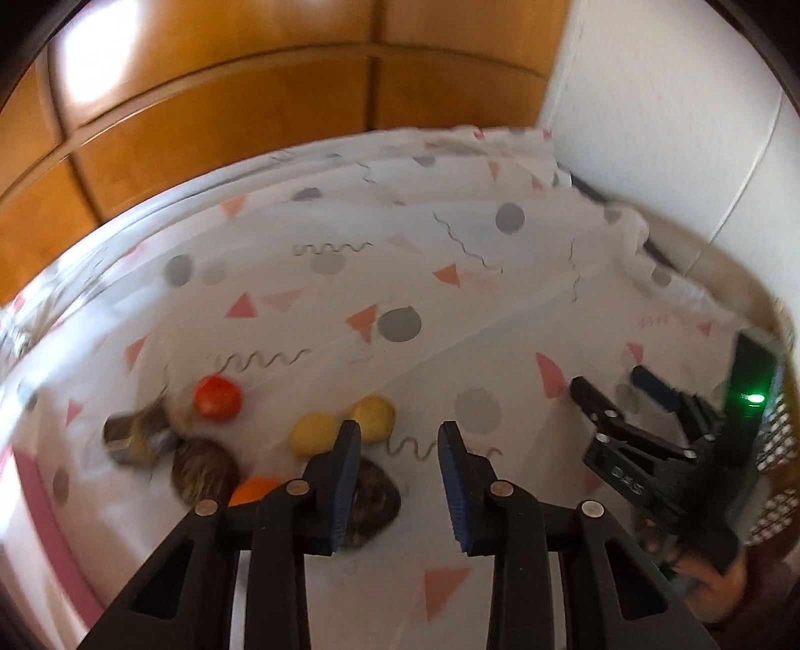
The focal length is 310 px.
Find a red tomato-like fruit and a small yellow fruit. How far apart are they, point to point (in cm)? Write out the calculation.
Red tomato-like fruit: at (218, 398), depth ≈ 15.4 cm
Small yellow fruit: at (373, 411), depth ≈ 15.8 cm
Gap across the image ≈ 9.1 cm
Depth gap = 15.8 - 15.4 = 0.4 cm
Total distance = √(gap across the image² + depth gap²) = √(9.1² + 0.4²) = 9.1 cm
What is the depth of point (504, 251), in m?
0.269
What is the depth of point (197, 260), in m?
0.223
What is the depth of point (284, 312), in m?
0.213
